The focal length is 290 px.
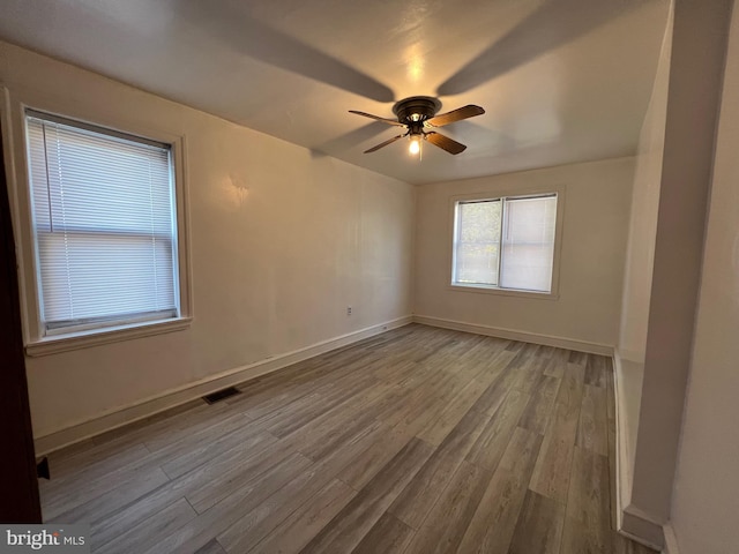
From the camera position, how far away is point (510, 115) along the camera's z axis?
247 centimetres

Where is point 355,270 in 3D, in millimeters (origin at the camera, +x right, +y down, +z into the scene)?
(-207, -91, 4133)

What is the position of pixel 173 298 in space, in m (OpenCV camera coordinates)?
(-1.68, 0.18, 2.47)

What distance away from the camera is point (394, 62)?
1.80 meters

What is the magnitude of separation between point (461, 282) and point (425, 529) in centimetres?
393

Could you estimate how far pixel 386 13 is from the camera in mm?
1430

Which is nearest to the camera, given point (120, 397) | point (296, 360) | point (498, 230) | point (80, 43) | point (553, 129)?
point (80, 43)

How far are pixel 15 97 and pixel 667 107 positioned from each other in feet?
11.2

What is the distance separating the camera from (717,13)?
3.62 feet

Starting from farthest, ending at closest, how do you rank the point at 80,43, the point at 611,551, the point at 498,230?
the point at 498,230, the point at 80,43, the point at 611,551

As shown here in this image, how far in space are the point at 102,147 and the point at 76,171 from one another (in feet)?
0.81

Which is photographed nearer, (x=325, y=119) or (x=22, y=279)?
(x=22, y=279)

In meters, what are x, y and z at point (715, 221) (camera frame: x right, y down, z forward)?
(1.28, -0.21, 1.06)

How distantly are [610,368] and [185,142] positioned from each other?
487cm

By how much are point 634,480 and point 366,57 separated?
8.71 feet

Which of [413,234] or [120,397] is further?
[413,234]

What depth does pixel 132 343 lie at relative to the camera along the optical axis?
2.21 metres

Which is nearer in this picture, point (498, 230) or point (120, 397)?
point (120, 397)

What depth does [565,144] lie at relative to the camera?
3117mm

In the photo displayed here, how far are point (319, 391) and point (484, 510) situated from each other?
1621mm

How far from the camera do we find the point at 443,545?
1.30m

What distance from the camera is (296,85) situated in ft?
6.75

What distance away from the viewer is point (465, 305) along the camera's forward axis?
479cm
